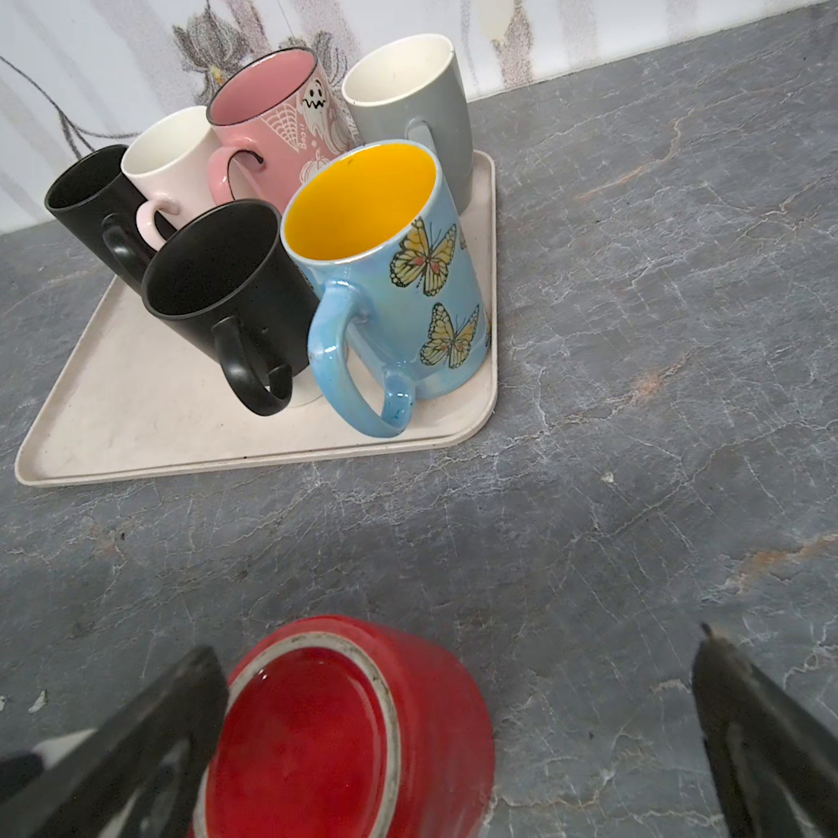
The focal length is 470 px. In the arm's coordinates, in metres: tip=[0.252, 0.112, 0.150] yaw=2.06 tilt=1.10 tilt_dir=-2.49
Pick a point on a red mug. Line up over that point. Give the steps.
Red mug: pixel (357, 746)
Where the gripper would land: (551, 715)
Gap right in the picture ~ -0.047 m
Gap up in the picture ~ -0.010 m
Picture right, in the arm's axes = (cos(yaw), sin(yaw)) = (cos(2.06), sin(2.06)) = (-0.470, 0.883)
Picture up, in the arm's axes = (-sin(yaw), cos(yaw)) = (-0.883, -0.470)
Move = gap right * picture right + gap up * picture up = -0.047 * (-0.470, 0.883) + (-0.010) * (-0.883, -0.470) = (0.031, -0.037) m
Target = tip + move = (0.252, 0.112) + (0.031, -0.037) = (0.283, 0.075) m
Distance to move = sqrt(0.031**2 + (-0.037)**2) = 0.048 m
Lined up to begin with (within 0.02 m)? 0.048 >= 0.02, so no
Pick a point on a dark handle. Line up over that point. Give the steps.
Dark handle: pixel (265, 399)
Where the gripper would land: (551, 715)
Gap right in the picture ~ -0.124 m
Gap up in the picture ~ 0.133 m
Picture right, in the arm's axes = (cos(yaw), sin(yaw)) = (cos(2.06), sin(2.06)) = (-0.470, 0.883)
Picture up, in the arm's axes = (-sin(yaw), cos(yaw)) = (-0.883, -0.470)
Move = gap right * picture right + gap up * picture up = -0.124 * (-0.470, 0.883) + 0.133 * (-0.883, -0.470) = (-0.059, -0.172) m
Target = tip + move = (0.252, 0.112) + (-0.059, -0.172) = (0.193, -0.060) m
Distance to move = sqrt((-0.059)**2 + (-0.172)**2) = 0.182 m
Lined up to begin with (within 0.02 m)? 0.182 >= 0.02, so no
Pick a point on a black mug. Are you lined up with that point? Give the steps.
Black mug: pixel (241, 306)
Where the gripper would land: (551, 715)
Gap right in the picture ~ -0.126 m
Gap up in the picture ~ 0.169 m
Picture right, in the arm's axes = (cos(yaw), sin(yaw)) = (cos(2.06), sin(2.06)) = (-0.470, 0.883)
Picture up, in the arm's axes = (-sin(yaw), cos(yaw)) = (-0.883, -0.470)
Move = gap right * picture right + gap up * picture up = -0.126 * (-0.470, 0.883) + 0.169 * (-0.883, -0.470) = (-0.090, -0.191) m
Target = tip + move = (0.252, 0.112) + (-0.090, -0.191) = (0.162, -0.079) m
Distance to move = sqrt((-0.090)**2 + (-0.191)**2) = 0.211 m
Lined up (within 0.02 m)? 0.211 >= 0.02, so no
